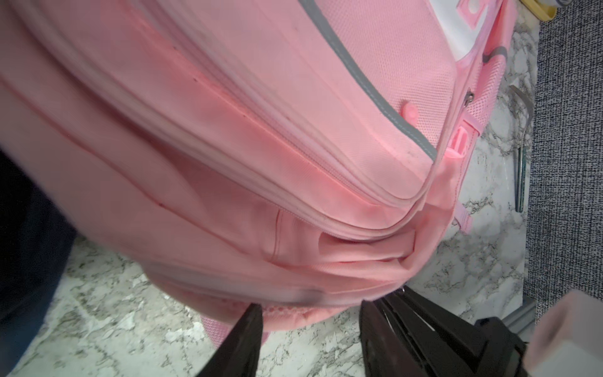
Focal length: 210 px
Depth check: is the spot at 438,110 in front of the spot at 477,303 from the camera's point of view?
Options: Yes | No
Yes
Distance to the spot at 372,161 exceeds distance to the spot at 78,70 by how much?
Options: 10 cm | 3 cm | 2 cm | 6 cm
6 cm
Depth estimate for the spot at 476,239, please.
Options: 19 cm | 33 cm
33 cm
Please tell me the depth of the spot at 182,70 as seen from the camera.
Options: 9 cm | 5 cm
9 cm
